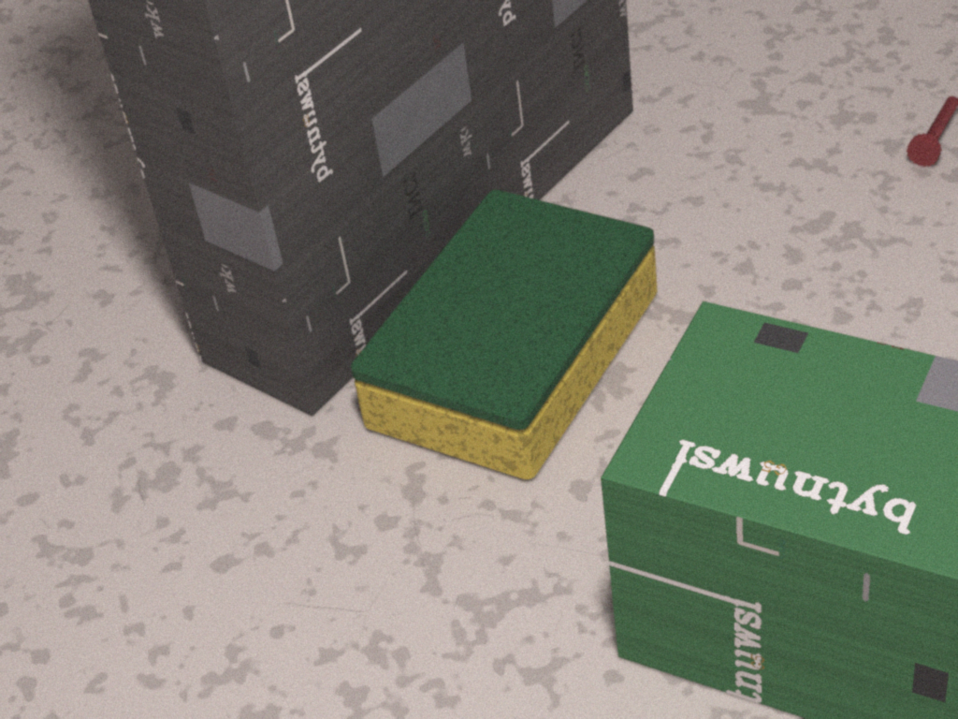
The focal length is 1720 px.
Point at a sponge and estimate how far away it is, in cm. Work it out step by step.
Position in the image: (507, 332)
Endpoints: (424, 271), (595, 385)
Apparent span = √((595 - 424)² + (385 - 271)²) = 206 px
True span ≈ 6.9 cm
Depth = focal length × true span / apparent span = 1720 × 6.9 / 206 = 57.6 cm
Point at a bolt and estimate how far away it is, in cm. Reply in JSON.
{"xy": [929, 142], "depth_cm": 62.7}
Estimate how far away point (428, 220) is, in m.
0.591
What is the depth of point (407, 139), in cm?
56.4
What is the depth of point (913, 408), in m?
0.443
